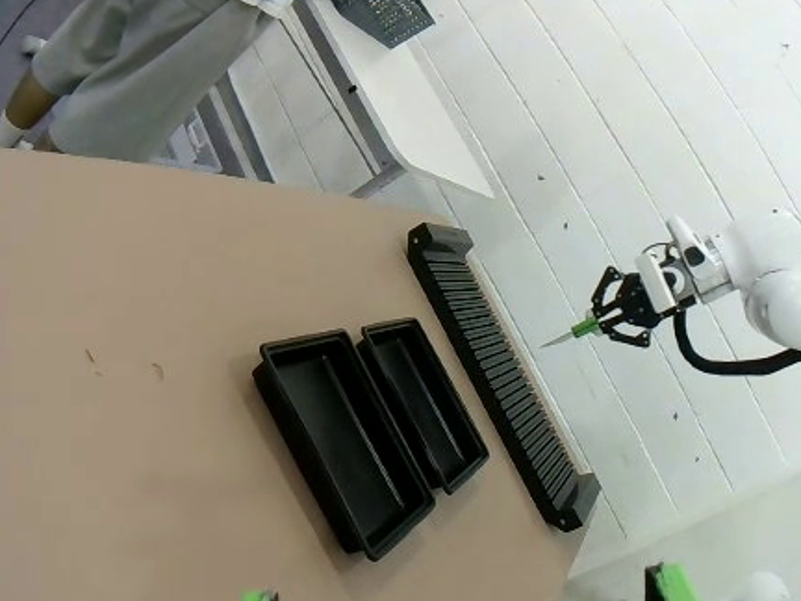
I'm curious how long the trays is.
Approximately 19.1 cm
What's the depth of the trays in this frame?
Approximately 62.0 cm
